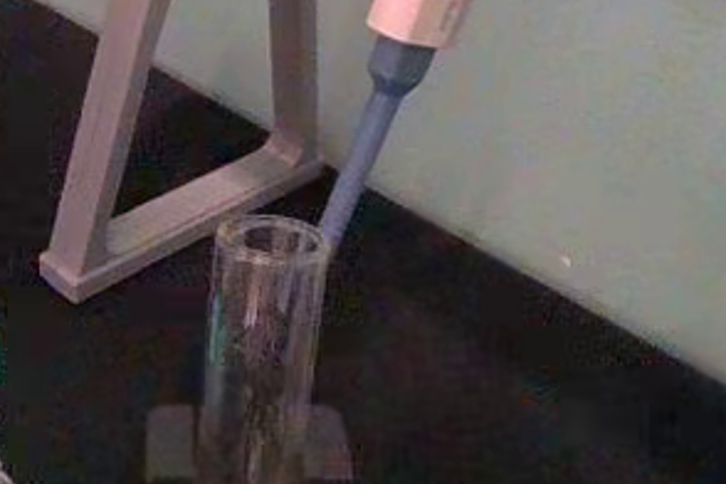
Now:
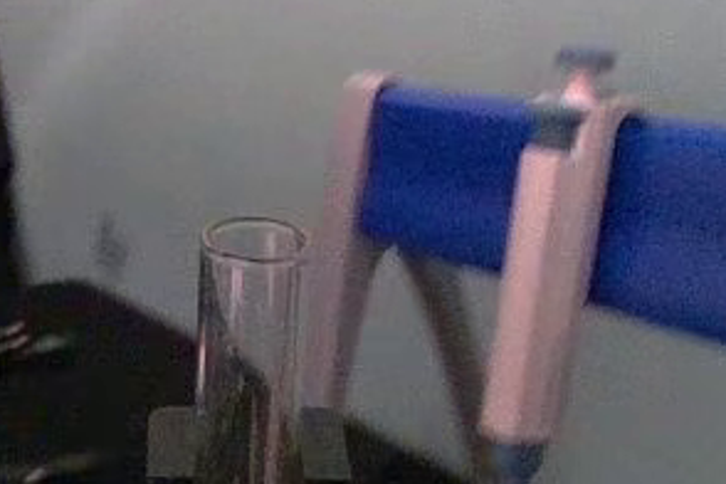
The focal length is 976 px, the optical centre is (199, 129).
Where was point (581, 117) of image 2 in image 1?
out of view
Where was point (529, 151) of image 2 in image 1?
out of view
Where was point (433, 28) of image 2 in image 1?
out of view
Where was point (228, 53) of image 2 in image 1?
out of view
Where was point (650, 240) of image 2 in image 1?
out of view
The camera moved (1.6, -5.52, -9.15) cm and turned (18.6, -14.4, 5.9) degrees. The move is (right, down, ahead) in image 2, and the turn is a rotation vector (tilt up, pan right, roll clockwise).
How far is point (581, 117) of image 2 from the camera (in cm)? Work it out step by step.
Same point in image 1: out of view, so can't triangulate
Depth by eye ≈ 32.0 cm
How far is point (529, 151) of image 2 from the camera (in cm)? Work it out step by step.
Same point in image 1: out of view, so can't triangulate
Depth by eye ≈ 32.9 cm
